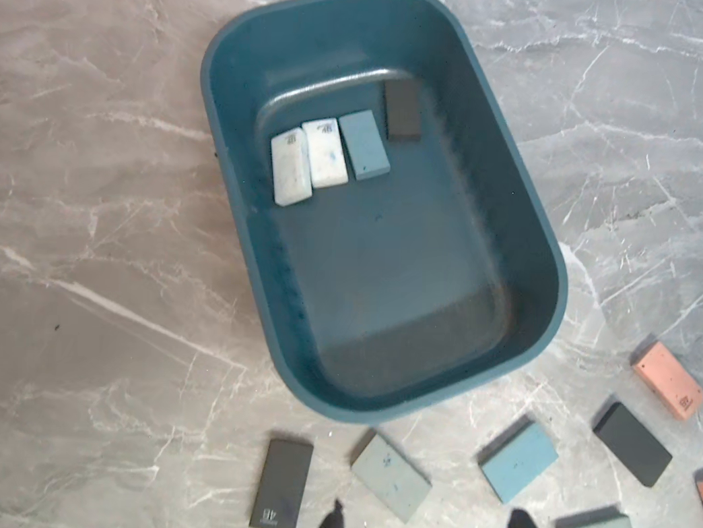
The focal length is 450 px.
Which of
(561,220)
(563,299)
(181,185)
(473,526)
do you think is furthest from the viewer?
(181,185)

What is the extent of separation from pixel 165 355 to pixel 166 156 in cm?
13.0

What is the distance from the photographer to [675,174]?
322 mm

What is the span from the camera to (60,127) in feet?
1.164

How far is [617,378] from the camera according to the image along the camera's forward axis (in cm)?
27.9

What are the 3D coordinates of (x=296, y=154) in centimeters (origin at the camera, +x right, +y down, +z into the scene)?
(-3.4, -6.8, 31.8)

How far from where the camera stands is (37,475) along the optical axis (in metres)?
0.286

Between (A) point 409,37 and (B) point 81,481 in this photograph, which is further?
(A) point 409,37

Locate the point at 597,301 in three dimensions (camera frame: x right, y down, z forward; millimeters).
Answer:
(175, 25, 296)

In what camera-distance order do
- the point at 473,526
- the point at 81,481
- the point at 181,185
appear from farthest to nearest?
the point at 181,185 > the point at 81,481 > the point at 473,526

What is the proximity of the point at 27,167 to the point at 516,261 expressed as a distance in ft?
1.083

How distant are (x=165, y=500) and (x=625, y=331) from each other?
30.6 centimetres

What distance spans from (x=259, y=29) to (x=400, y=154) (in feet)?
0.378

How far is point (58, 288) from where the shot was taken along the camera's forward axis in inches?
12.57

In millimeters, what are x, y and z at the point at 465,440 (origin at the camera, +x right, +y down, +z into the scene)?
(73, 104, 274)

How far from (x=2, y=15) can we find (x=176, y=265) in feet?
0.751

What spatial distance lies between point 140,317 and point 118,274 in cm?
3.1

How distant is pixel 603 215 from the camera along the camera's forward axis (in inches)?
12.38

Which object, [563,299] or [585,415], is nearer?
[563,299]

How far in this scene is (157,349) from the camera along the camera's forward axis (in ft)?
0.996

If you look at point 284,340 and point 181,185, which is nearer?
point 284,340

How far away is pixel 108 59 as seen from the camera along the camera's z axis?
37.1 centimetres

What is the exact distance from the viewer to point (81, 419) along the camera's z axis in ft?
0.964
